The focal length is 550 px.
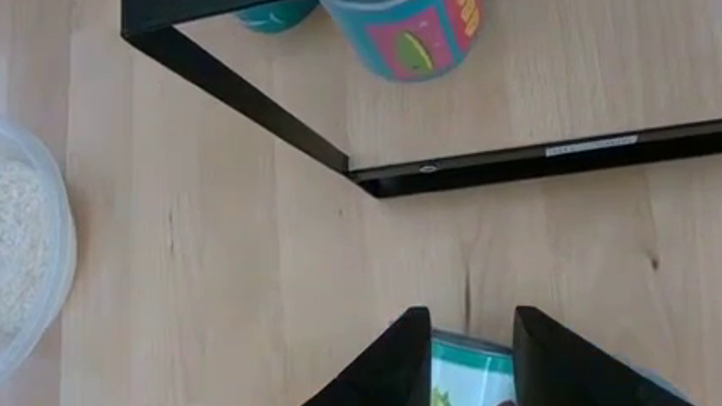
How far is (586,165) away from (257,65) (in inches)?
7.63

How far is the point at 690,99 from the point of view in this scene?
0.208 m

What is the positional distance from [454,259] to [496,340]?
4.5 centimetres

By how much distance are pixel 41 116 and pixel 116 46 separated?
66mm

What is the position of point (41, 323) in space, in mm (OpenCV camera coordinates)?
(-158, 61, 288)

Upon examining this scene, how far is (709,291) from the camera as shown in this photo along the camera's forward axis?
0.231 meters

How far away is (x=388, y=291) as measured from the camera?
10.95 inches

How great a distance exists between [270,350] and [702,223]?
222 mm

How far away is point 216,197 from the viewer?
0.322m

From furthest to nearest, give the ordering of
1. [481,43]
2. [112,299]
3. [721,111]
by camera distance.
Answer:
[112,299] > [481,43] > [721,111]

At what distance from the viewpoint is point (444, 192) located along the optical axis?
0.280m

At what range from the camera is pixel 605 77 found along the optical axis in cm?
22.0

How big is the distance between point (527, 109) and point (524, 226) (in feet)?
0.207

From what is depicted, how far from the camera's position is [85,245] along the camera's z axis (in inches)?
13.52

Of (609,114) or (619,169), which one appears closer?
(609,114)

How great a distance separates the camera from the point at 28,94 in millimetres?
383

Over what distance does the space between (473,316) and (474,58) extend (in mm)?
121

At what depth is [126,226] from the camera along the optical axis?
13.28 inches

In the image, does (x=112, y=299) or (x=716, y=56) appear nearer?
(x=716, y=56)

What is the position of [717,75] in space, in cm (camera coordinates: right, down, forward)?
(14.2, -5.1, 20.6)

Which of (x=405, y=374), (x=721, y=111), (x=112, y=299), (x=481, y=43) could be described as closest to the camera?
(x=405, y=374)

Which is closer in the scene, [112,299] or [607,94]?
[607,94]

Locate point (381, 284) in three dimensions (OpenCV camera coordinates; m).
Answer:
(0.011, 0.042, 0.280)
